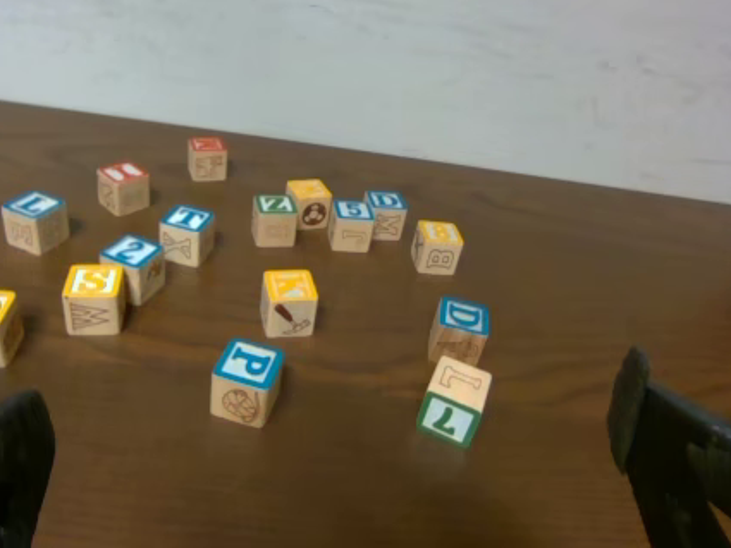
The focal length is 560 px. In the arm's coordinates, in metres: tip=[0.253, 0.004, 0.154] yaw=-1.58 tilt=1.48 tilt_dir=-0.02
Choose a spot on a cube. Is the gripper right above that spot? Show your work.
Cube: at (251, 361)
Where the gripper would land: below the image
Offset right in the image ~ -0.025 m
Offset up in the image ~ 0.153 m
Image right, in the arm's axes = (cos(yaw), sin(yaw)) = (cos(-1.58), sin(-1.58)) = (-0.009, -1.000)
Image up, in the arm's axes = (-sin(yaw), cos(yaw)) = (1.000, -0.009)
Move = offset right * image right + offset up * image up = -0.025 * (-0.009, -1.000) + 0.153 * (1.000, -0.009) = (0.153, 0.024) m
New position = tip + move = (0.253, 0.004) + (0.153, 0.024) = (0.406, 0.028) m
Distance to move = sqrt(0.153**2 + 0.024**2) = 0.155 m
Lined up (within 0.02 m)? 0.155 >= 0.02, so no
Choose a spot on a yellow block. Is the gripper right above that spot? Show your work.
Yellow block: at (289, 284)
Where the gripper would land: below the image
Offset right in the image ~ -0.011 m
Offset up in the image ~ 0.220 m
Image right, in the arm's axes = (cos(yaw), sin(yaw)) = (cos(-1.58), sin(-1.58)) = (-0.009, -1.000)
Image up, in the arm's axes = (-sin(yaw), cos(yaw)) = (1.000, -0.009)
Move = offset right * image right + offset up * image up = -0.011 * (-0.009, -1.000) + 0.220 * (1.000, -0.009) = (0.220, 0.009) m
New position = tip + move = (0.253, 0.004) + (0.220, 0.009) = (0.473, 0.013) m
Distance to move = sqrt(0.220**2 + 0.009**2) = 0.220 m
Lined up (within 0.02 m)? 0.220 >= 0.02, so no
